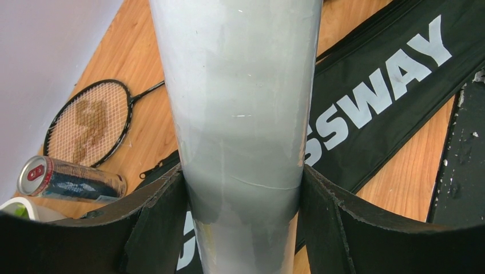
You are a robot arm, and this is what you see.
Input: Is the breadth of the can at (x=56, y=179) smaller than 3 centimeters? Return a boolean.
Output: False
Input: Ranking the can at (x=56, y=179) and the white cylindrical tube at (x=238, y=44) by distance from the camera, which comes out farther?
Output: The can.
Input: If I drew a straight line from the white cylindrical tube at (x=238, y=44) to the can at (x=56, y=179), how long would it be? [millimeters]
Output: Around 352 millimeters.
